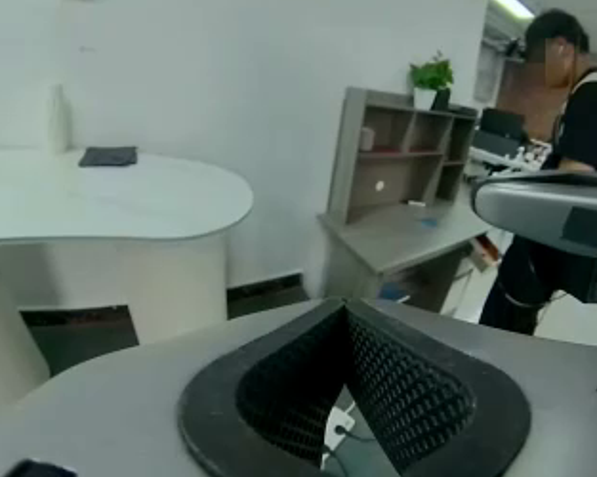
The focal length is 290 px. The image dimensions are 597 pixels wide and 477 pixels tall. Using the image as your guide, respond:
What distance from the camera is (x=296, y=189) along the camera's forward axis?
1.241 metres

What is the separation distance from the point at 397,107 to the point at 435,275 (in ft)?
3.207

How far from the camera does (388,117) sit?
49.01 inches

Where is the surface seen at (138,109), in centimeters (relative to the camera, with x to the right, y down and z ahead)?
(-53.8, -39.0, 83.0)

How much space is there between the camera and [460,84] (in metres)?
1.338

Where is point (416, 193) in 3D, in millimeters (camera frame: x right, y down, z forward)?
(682, -240, 1566)

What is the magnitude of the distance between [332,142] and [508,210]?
1128 millimetres

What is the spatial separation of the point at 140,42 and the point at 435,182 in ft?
5.002

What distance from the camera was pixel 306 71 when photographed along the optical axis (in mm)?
973

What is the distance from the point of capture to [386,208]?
1.472 m

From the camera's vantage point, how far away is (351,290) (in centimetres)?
134.3

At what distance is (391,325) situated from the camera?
9.6 centimetres

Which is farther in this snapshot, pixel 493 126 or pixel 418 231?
pixel 493 126

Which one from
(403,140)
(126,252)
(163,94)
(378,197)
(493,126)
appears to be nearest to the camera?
(126,252)

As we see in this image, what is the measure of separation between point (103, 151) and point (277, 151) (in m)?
0.618

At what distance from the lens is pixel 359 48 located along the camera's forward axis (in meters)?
1.000

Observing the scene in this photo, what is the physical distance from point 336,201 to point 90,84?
1053 millimetres

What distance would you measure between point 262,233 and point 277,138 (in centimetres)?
42.7

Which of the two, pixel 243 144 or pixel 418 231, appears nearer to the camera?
pixel 243 144

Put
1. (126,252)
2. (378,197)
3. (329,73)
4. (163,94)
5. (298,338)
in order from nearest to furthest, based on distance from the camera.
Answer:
(298,338), (126,252), (163,94), (329,73), (378,197)

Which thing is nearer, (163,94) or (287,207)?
(163,94)

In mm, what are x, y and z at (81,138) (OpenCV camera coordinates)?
(-721, -281, 804)

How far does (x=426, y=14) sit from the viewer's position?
3.334 feet
